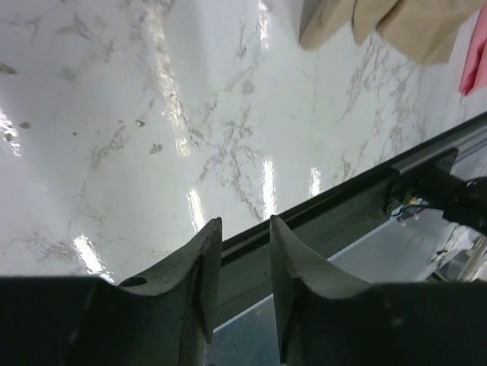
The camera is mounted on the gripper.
<question>Side of the tan hem near (396, 23) with respect to the end effector: left or right?
(A) left (B) right</question>
<answer>(B)</answer>
<question>how far is the tan hem near (396, 23) in front of gripper along the direction its pointing
(A) 9.8 inches (B) 19.4 inches (C) 38.4 inches</question>
<answer>(A)</answer>
